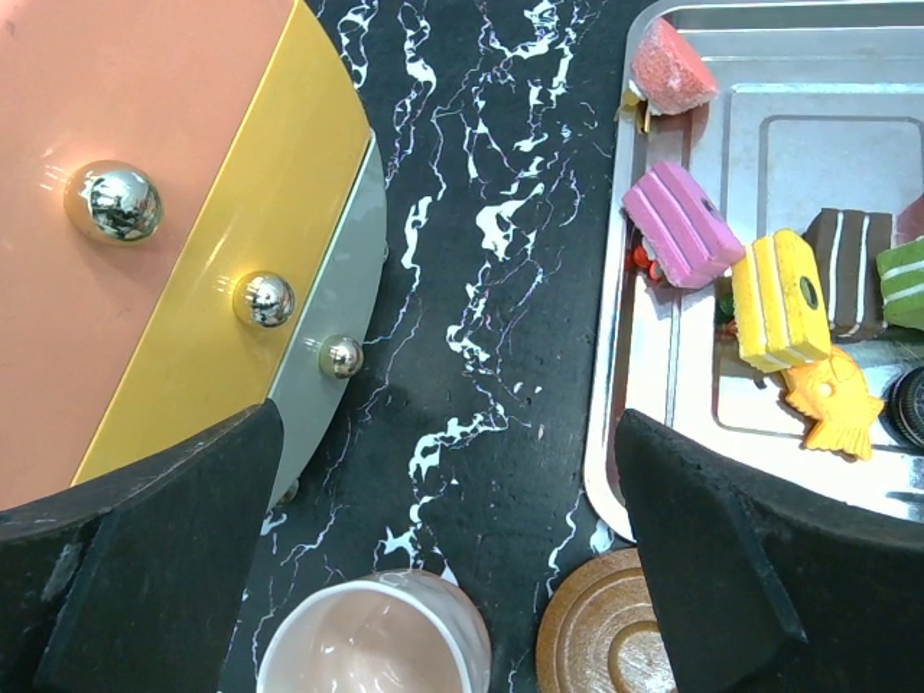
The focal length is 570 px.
Prompt: For the shortest reach from an image edge to the tray at <813, 126>, should the arm enter from the left or right edge?
Response: right

Prompt: Scanning this image right to left, as in Arabic, would you reach the pink sweet at <672, 75> before or after the centre?
Response: before

Prompt: If the gripper moved a little to the right in this view, would it get closer to the pink sweet at <672, 75>?
Response: yes

Prompt: Would the tray at <813, 126> sit on the right once the photo is rotated through 180 degrees?
Response: no

